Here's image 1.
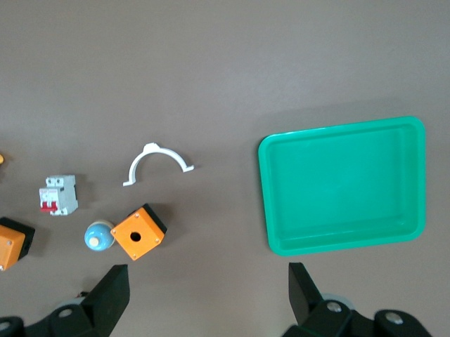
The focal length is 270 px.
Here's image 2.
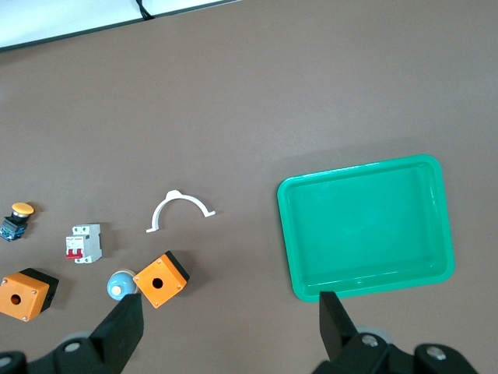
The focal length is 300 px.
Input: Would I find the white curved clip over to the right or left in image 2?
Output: left
